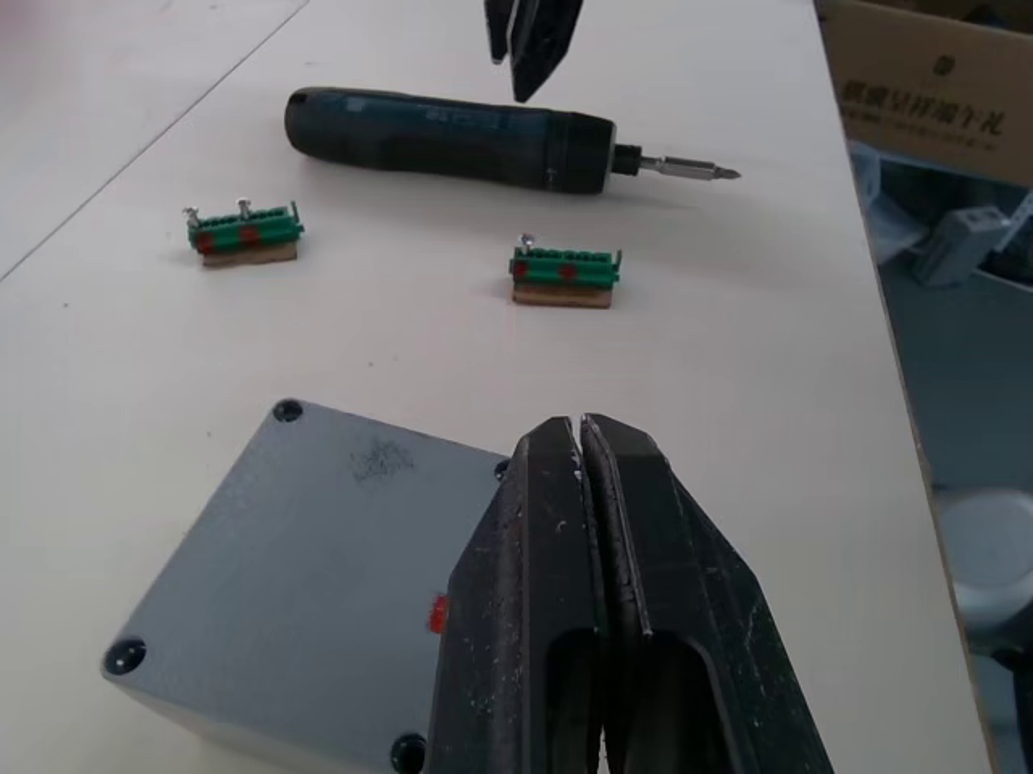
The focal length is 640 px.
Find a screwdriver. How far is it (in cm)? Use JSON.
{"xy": [375, 129], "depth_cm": 31.5}
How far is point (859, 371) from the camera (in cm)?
27.5
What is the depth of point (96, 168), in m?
0.329
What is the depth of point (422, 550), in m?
0.150
